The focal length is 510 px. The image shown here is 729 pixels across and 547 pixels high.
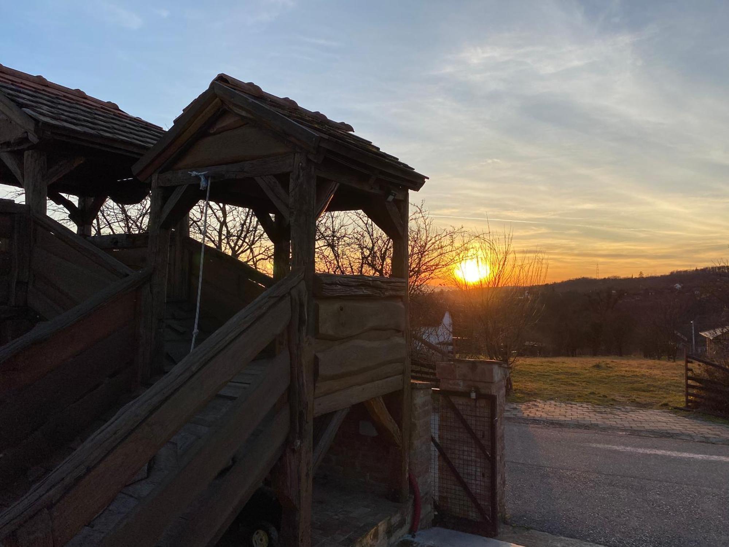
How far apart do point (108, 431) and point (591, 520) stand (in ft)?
23.9

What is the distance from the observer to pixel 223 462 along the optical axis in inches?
130

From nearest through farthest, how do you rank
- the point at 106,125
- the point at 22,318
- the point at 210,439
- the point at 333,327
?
the point at 210,439, the point at 333,327, the point at 22,318, the point at 106,125

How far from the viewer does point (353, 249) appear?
1809 centimetres

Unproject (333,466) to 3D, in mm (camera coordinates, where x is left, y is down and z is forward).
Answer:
(378, 2347, 6219)

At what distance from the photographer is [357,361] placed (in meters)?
4.92

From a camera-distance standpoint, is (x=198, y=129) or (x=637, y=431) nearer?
(x=198, y=129)

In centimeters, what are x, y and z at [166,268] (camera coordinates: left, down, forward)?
(191, -4, 494)

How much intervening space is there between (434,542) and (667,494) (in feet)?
17.1

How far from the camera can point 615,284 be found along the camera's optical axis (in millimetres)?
60500

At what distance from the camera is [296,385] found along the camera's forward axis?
4.08 meters

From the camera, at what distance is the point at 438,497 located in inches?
279

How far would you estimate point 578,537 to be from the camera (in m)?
6.93

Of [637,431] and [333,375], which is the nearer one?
[333,375]

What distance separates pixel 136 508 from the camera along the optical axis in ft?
8.73

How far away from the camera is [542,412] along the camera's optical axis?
15.3 m

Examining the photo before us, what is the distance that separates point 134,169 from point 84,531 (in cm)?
333

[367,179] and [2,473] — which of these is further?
[367,179]

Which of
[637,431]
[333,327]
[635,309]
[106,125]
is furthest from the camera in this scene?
[635,309]

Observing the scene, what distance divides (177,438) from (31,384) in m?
1.12

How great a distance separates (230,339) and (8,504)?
1960 mm

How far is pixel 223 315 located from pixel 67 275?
1.79 m

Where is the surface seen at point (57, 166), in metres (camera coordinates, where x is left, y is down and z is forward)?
(3.70, -1.29, 6.16)
